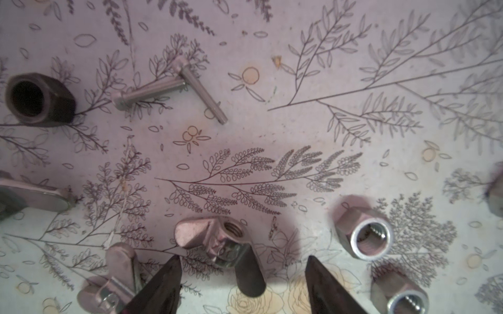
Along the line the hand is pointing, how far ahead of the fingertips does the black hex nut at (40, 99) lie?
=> Estimated 2.3 cm.
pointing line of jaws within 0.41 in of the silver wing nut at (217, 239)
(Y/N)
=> N
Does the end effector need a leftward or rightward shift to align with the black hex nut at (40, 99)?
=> My answer: left.
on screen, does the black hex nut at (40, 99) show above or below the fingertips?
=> In the picture, the black hex nut at (40, 99) is above the fingertips.
